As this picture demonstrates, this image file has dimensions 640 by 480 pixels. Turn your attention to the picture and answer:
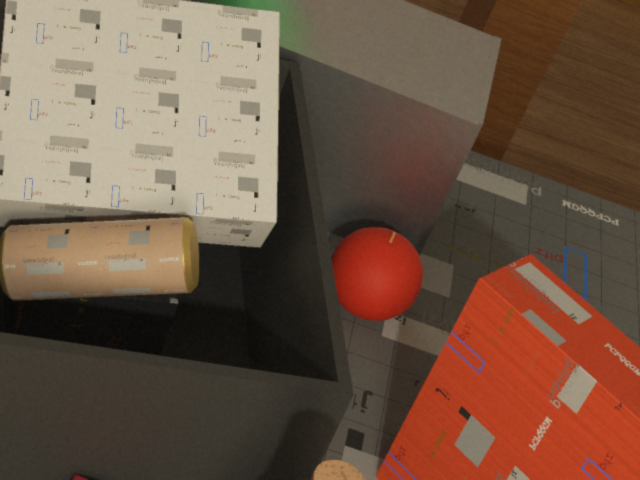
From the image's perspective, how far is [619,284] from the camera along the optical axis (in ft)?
4.539

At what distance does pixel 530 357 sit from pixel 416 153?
333 millimetres

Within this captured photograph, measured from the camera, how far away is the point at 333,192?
1272 millimetres

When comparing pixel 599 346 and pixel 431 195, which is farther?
pixel 431 195

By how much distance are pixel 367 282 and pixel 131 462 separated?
0.324 metres

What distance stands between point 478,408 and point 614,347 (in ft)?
0.357

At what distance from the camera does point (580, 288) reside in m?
1.358

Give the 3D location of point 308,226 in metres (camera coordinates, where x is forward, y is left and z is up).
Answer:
(1.030, 0.009, 0.010)

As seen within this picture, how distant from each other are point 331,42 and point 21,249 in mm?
389

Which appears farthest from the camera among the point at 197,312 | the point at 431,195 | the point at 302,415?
the point at 431,195

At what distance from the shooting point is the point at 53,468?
2.990 feet

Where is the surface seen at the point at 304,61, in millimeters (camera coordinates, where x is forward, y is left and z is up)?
(1200, 13, 154)

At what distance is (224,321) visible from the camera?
115.8 centimetres

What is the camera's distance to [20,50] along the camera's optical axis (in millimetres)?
1025

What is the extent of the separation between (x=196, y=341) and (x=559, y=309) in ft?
1.048

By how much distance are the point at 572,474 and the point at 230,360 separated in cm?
31.0

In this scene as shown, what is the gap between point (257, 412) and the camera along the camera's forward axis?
0.896m

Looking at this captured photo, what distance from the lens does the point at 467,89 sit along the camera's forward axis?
124.1 centimetres

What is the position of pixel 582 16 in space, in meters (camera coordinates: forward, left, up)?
(3.835, -0.724, 0.616)

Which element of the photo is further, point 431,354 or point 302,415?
point 431,354

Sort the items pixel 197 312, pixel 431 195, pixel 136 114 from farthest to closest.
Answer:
pixel 431 195 > pixel 197 312 > pixel 136 114

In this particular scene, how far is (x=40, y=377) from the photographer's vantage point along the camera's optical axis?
0.854 metres
